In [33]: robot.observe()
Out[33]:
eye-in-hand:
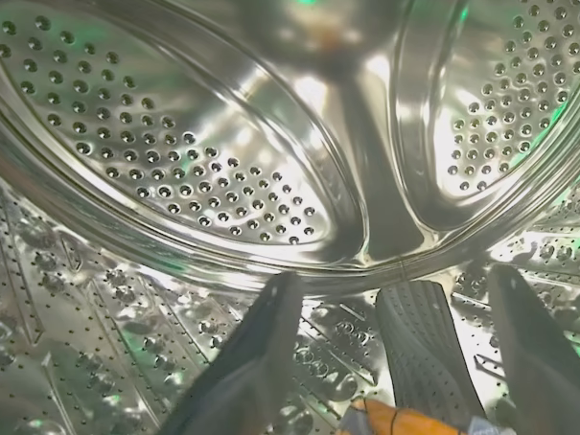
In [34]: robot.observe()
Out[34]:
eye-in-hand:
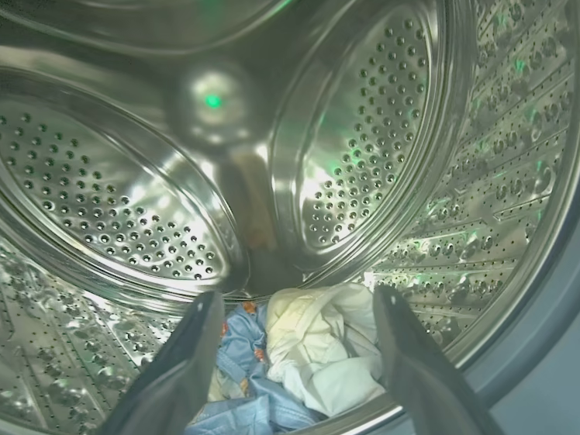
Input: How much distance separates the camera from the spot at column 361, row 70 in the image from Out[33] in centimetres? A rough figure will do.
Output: 35
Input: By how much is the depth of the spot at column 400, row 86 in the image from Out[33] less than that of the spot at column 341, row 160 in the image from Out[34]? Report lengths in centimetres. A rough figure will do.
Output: 9
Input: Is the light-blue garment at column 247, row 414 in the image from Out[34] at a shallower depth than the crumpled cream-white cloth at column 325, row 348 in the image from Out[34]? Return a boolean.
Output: true
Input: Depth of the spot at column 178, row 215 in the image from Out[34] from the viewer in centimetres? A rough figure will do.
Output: 45
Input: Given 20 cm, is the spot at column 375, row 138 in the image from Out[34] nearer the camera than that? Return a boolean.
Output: false
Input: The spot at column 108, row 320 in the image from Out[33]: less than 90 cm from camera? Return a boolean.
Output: true
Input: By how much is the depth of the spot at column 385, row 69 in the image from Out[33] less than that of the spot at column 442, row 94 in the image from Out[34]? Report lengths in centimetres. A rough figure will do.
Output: 7
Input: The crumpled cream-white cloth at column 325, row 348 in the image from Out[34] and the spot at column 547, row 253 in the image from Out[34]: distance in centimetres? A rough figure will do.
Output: 21
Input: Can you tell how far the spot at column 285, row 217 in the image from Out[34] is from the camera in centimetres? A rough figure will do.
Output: 46
